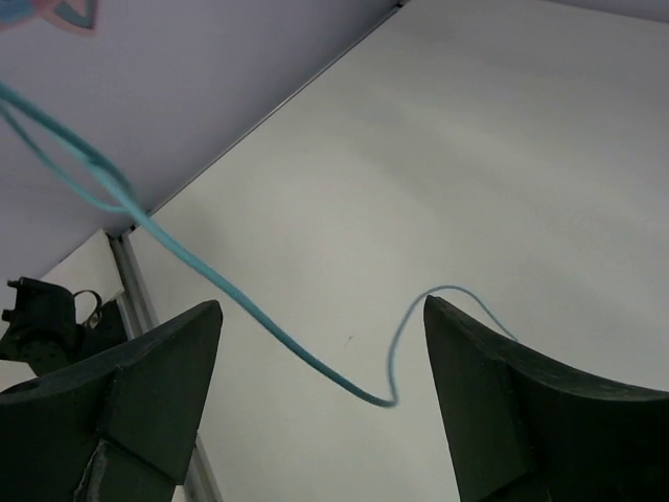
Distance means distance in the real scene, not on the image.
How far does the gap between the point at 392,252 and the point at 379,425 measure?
0.176 meters

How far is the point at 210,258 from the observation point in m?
0.564

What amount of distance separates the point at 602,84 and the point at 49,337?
25.99 inches

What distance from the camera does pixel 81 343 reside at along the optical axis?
0.483 meters

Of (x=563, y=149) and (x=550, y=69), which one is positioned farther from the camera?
(x=550, y=69)

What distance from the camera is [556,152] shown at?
1.400 feet

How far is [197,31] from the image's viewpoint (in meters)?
0.630

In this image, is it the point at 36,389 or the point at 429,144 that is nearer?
the point at 36,389

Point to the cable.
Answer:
(272, 325)

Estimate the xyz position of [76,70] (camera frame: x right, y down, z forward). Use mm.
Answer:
(-371, -262, 583)

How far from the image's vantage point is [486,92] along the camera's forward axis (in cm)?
51.3

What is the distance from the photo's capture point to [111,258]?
63.9cm

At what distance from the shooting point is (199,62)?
25.78 inches

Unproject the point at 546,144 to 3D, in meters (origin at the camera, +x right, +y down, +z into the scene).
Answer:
(0.223, -0.116, 0.437)

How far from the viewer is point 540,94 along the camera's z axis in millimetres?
475

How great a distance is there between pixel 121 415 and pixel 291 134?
0.600 meters

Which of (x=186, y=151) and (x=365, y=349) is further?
(x=186, y=151)

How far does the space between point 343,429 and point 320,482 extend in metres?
0.047
